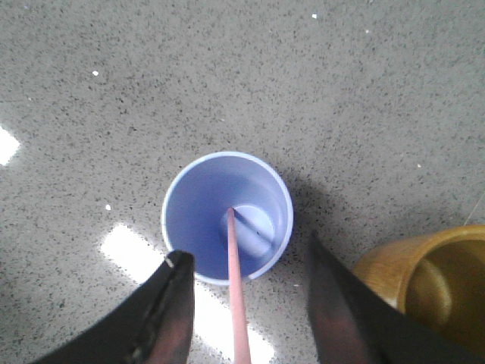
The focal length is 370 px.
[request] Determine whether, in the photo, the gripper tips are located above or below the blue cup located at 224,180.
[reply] Below.
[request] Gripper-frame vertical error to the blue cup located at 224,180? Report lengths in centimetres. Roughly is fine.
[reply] Down by 3 centimetres.
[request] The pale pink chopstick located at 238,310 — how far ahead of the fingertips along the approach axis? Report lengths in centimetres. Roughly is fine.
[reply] 3 centimetres.
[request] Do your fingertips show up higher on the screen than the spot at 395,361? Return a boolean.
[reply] True.
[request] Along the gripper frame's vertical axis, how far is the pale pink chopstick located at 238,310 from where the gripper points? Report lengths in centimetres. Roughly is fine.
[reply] Down by 4 centimetres.
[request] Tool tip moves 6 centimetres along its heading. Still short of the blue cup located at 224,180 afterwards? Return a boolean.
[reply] True
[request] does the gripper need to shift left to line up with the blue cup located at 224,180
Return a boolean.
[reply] True
